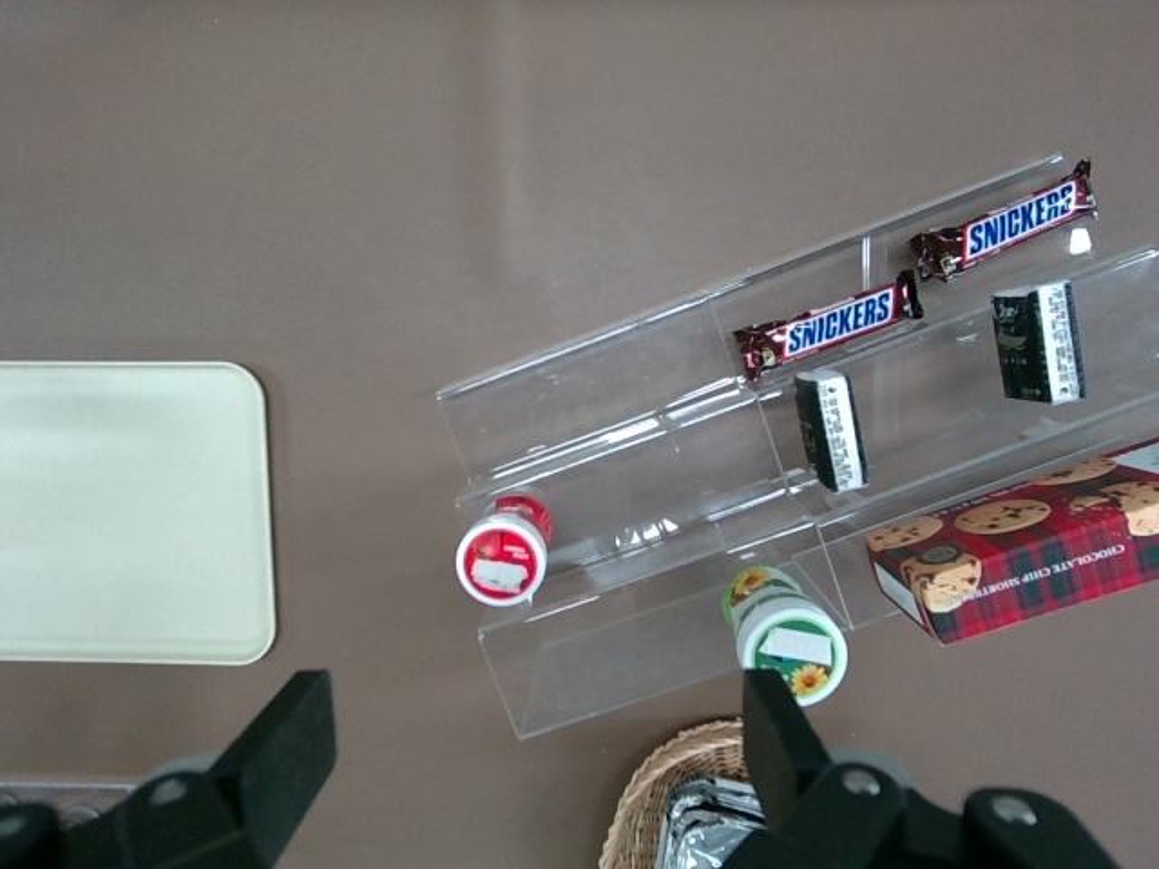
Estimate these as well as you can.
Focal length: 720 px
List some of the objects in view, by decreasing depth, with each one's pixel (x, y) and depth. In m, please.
- clear plastic organizer: [661, 471]; 0.571 m
- wicker basket: [712, 748]; 0.563 m
- silver foil packet: [707, 819]; 0.530 m
- chocolate bar: [766, 346]; 0.480 m
- chocolate bar: [828, 419]; 0.434 m
- white red-label bottle: [502, 558]; 0.422 m
- chocolate bar: [1040, 357]; 0.421 m

